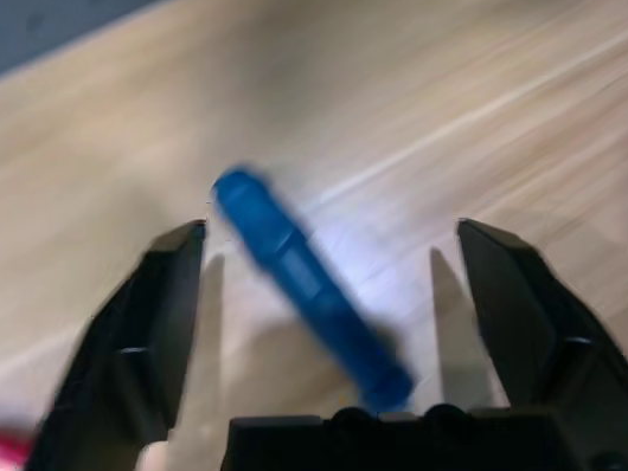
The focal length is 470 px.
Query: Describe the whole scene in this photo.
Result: A blue rod-like object lies at an angle on a light wood-grain surface, between the two black fingers of a gripper. Part of something red or pink shows in the lower left corner, and a dark grey area is visible in the upper left corner. The picture is somewhat blurry.
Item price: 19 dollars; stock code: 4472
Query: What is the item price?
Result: 19 dollars
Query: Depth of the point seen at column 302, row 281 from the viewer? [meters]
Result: 0.145 meters
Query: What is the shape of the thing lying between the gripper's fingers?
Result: It is long, narrow and roughly cylindrical, with raised bands along it.
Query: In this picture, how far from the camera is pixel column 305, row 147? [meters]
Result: 0.168 meters
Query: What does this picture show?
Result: It shows a black gripper over a wood-grain surface with a slim blue object lying between its fingers.
